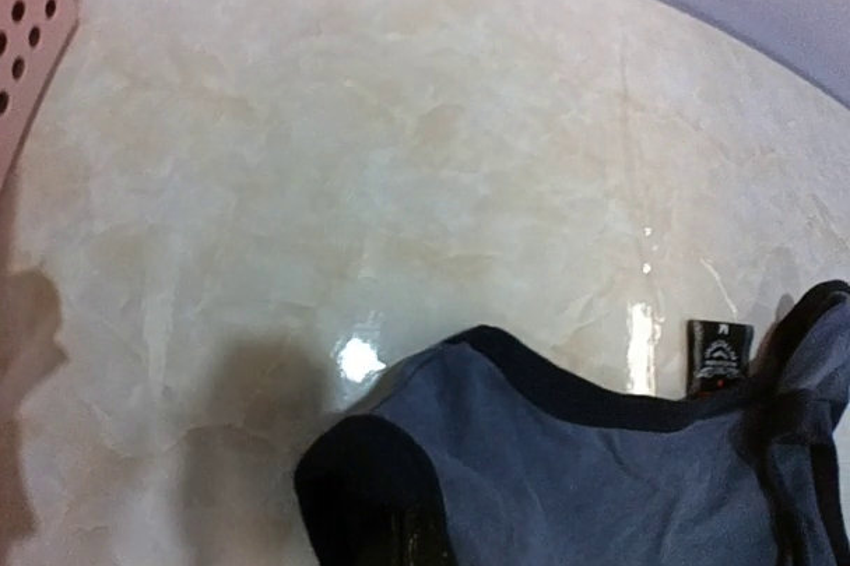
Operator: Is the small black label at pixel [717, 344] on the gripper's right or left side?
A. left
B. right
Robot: B. right
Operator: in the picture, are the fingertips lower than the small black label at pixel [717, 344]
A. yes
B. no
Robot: A. yes
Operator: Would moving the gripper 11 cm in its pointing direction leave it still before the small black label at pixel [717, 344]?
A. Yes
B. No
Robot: B. No
